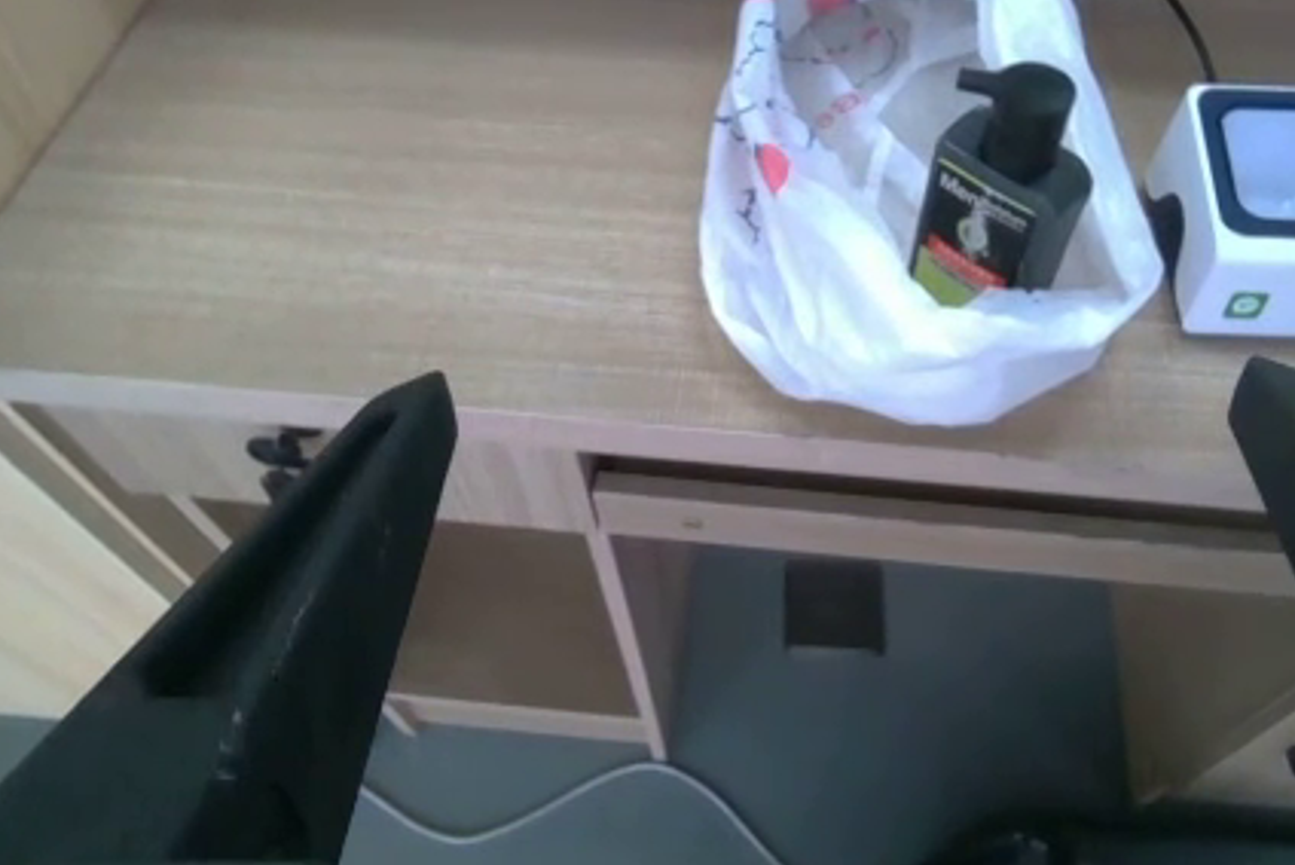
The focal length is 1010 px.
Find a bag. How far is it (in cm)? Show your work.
Pixel: (820, 151)
Edges: (701, 216), (1098, 83)
Apparent size = sqrt((1098 - 701)^2 + (216 - 83)^2) = 419 px
Physical size ≈ 19.6 cm
Distance from the camera = focal length * physical size / apparent size = 1010 * 19.6 / 419 = 47.2 cm
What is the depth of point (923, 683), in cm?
112.2
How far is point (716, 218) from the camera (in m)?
0.47
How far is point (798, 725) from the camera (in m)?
1.09
